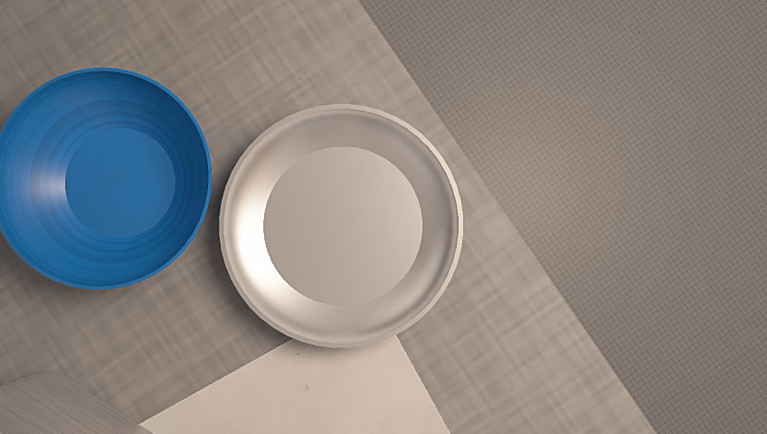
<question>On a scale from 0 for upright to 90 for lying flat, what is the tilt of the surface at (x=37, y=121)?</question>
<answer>41 deg</answer>
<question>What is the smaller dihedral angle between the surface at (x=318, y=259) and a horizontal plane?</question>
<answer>0 deg</answer>
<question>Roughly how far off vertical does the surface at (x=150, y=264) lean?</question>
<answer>38 deg</answer>
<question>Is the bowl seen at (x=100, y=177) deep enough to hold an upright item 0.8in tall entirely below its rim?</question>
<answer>yes</answer>
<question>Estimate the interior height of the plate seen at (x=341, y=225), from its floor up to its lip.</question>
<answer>0.6in</answer>
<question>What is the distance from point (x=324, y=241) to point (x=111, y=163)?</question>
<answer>5.7in</answer>
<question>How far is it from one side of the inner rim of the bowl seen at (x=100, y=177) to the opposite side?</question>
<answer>5.0in</answer>
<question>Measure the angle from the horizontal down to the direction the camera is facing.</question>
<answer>88 deg</answer>
